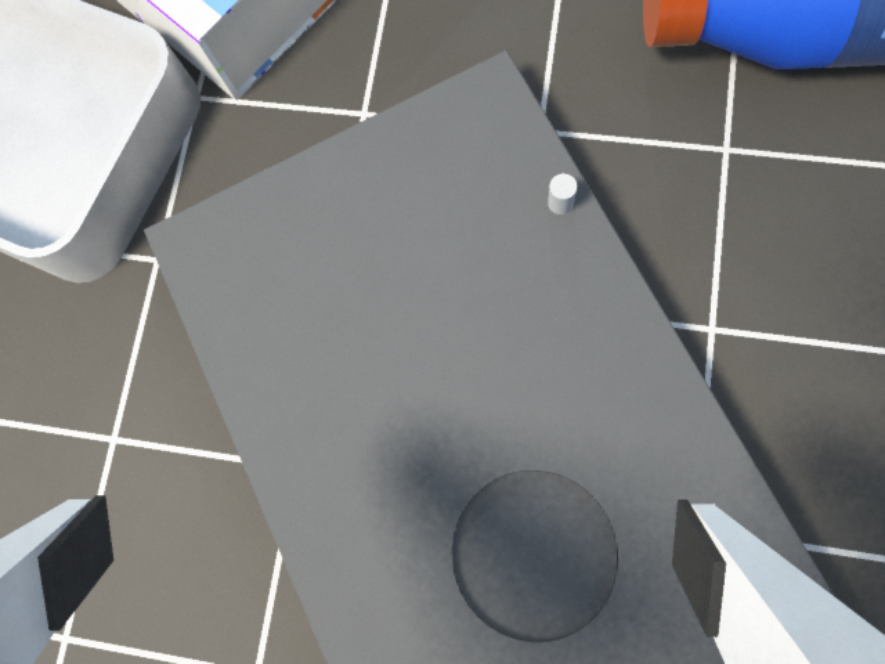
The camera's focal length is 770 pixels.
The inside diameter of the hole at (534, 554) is 4.3 centimeters.
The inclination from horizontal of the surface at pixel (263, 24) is 90 deg.
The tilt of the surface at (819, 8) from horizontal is 52 deg.
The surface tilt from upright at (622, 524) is 90 deg.
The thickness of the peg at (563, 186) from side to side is 0.7 centimeters.
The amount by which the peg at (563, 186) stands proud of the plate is 1.1 centimeters.
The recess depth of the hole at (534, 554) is 0.3 centimeters.
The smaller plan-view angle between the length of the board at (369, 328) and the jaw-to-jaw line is 63 deg.
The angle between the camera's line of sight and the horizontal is 76 deg.
